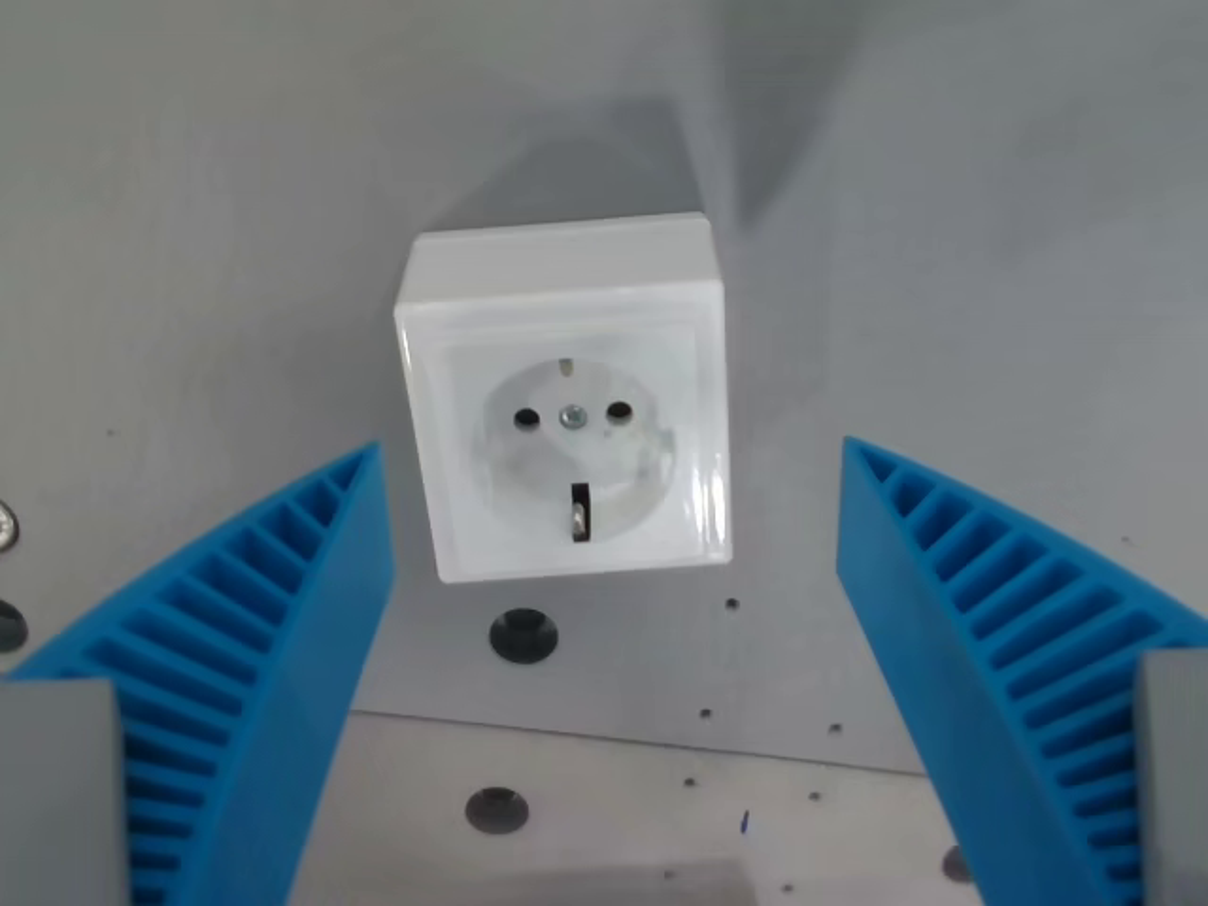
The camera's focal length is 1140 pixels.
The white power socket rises 5.0 cm from the table.
